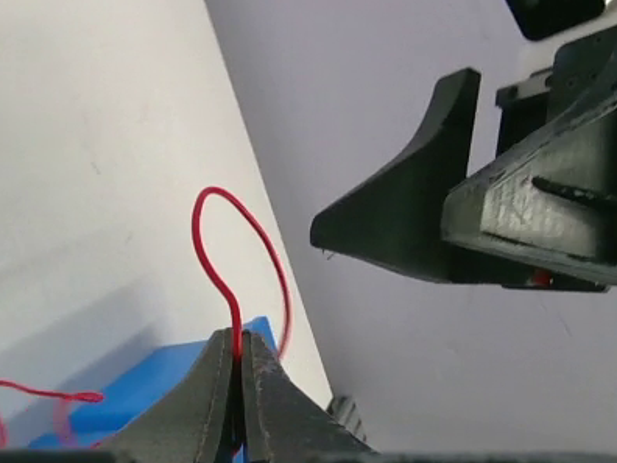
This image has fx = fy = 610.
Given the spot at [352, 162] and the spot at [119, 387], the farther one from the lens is the spot at [352, 162].
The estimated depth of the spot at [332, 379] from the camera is 92.9 cm.
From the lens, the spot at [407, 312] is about 85.0 cm away.
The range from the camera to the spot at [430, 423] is 89.3 cm.
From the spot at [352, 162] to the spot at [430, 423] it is 39.5 cm.
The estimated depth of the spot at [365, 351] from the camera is 89.3 cm.
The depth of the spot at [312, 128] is 81.0 cm.
